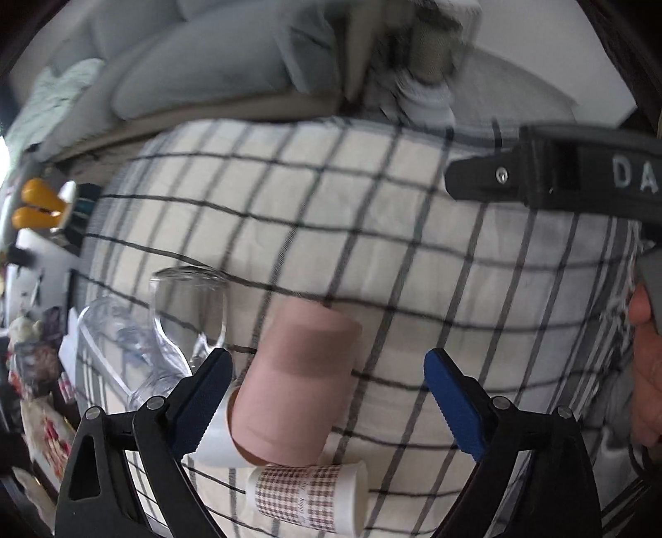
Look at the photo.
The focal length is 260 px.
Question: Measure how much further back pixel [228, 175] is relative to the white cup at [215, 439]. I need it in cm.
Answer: 9.4 centimeters

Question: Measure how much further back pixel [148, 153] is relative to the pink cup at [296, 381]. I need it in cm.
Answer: 11.1 centimeters

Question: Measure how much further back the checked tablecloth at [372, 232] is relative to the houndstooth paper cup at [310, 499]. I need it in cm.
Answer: 7.6 centimeters

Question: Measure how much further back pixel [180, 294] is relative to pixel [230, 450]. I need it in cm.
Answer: 5.0 centimeters

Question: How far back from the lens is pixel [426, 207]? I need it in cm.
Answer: 20.7 centimeters

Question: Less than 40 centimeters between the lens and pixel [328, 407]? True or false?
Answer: true

